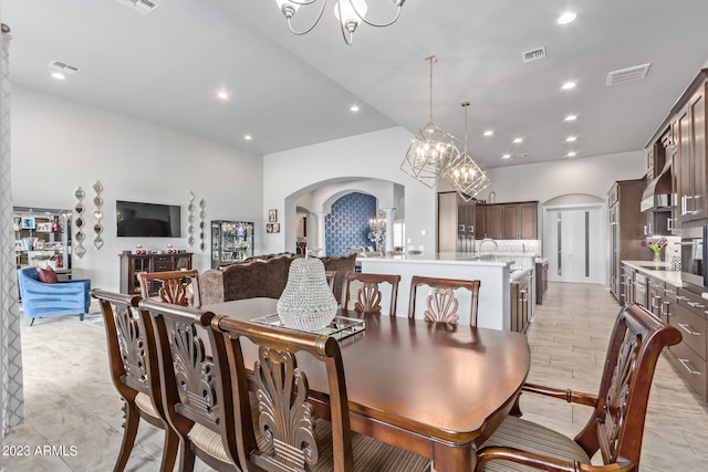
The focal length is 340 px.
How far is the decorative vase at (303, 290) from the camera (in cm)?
149.2
